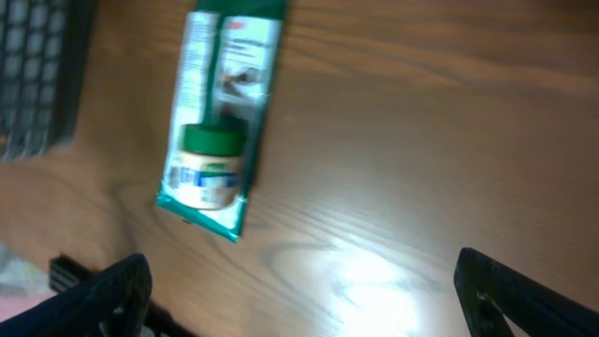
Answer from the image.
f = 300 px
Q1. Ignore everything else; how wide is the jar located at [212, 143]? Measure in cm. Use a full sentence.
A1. To grasp the jar located at [212, 143], the gripper must open about 6.1 centimeters.

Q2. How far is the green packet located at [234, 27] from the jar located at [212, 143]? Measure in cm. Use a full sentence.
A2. The real-world distance between the green packet located at [234, 27] and the jar located at [212, 143] is approximately 13.7 centimeters.

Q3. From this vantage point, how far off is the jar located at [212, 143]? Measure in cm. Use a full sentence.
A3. The distance from the camera to the jar located at [212, 143] is 30.4 centimeters.

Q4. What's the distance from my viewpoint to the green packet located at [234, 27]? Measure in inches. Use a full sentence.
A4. The range from the camera to the green packet located at [234, 27] is 13.3 inches.

